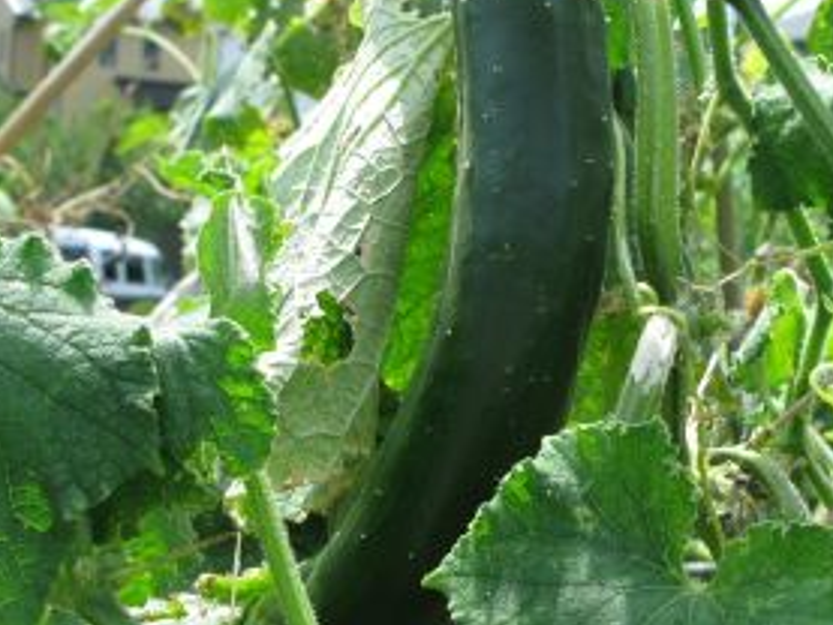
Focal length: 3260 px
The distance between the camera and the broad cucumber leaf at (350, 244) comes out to 98.8 cm.
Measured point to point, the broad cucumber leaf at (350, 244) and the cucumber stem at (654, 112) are 10.0 cm apart.
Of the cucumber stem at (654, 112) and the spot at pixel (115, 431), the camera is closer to the spot at pixel (115, 431).
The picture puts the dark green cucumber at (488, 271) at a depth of 91.7 cm.
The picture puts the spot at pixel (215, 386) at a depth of 83.7 cm.
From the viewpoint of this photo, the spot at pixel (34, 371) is 82.2 cm away.
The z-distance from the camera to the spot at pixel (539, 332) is 91.9 cm.
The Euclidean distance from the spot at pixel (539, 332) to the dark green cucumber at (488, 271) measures 2.2 cm.
